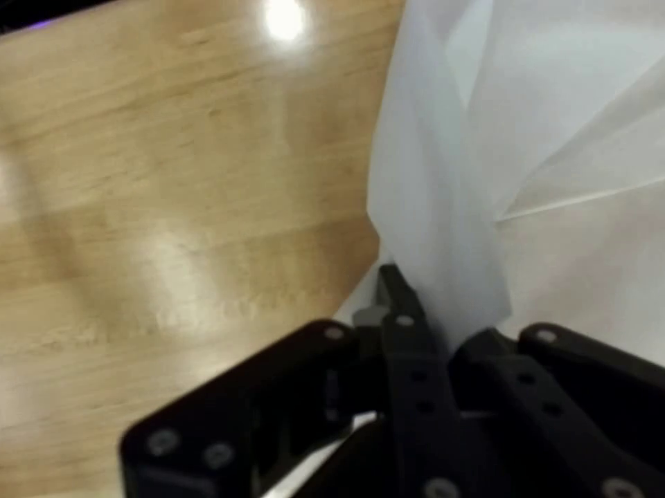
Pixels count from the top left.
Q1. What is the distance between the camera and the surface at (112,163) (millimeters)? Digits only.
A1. 189

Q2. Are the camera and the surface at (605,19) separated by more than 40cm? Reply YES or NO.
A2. NO

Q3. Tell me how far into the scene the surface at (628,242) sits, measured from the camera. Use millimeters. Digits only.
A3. 169

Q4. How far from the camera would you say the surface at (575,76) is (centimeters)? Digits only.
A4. 16.7

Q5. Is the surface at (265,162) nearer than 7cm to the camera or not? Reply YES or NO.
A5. NO

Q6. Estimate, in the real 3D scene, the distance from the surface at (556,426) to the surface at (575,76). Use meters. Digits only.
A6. 0.124

